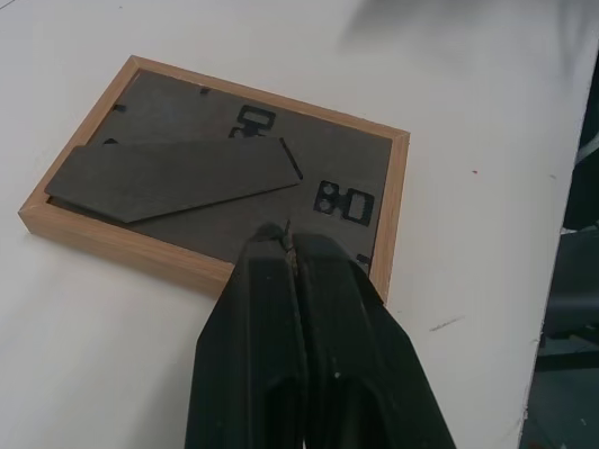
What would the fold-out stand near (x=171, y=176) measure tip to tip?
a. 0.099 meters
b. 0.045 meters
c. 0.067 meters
a. 0.099 meters
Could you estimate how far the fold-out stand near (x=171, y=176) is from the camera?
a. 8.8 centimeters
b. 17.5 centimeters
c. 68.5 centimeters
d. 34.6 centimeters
b. 17.5 centimeters
